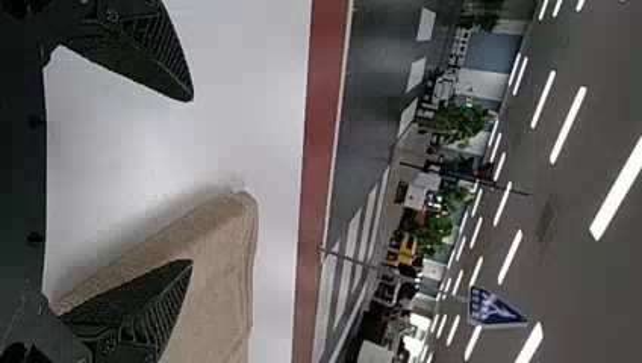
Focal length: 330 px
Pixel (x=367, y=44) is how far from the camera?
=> Depth: 3356 millimetres.
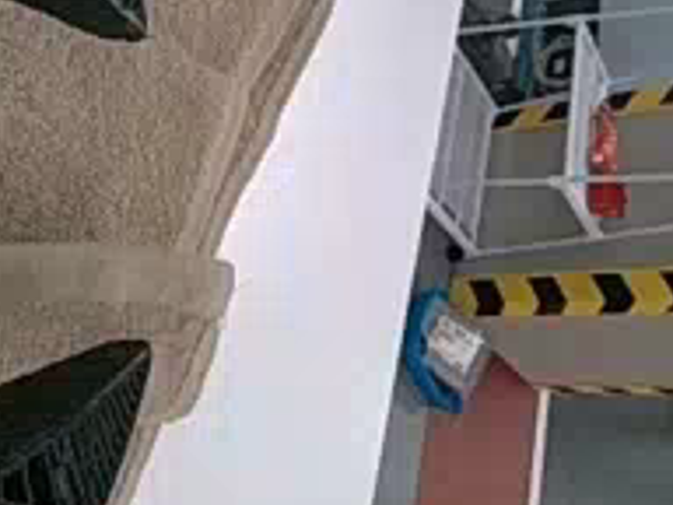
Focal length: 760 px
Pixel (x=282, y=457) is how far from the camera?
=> Depth: 346 millimetres.
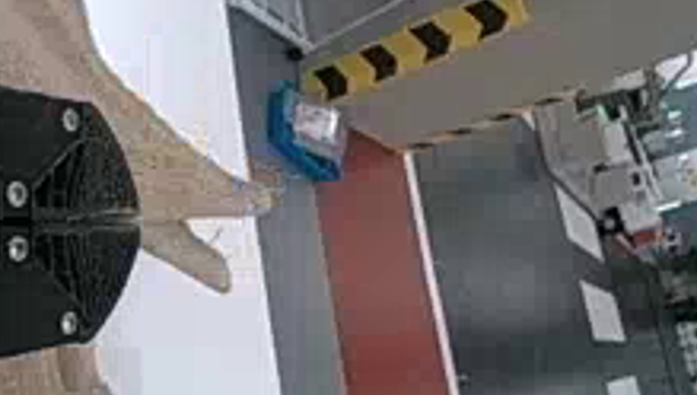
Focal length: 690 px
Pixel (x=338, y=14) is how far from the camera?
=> Depth: 2359 millimetres.
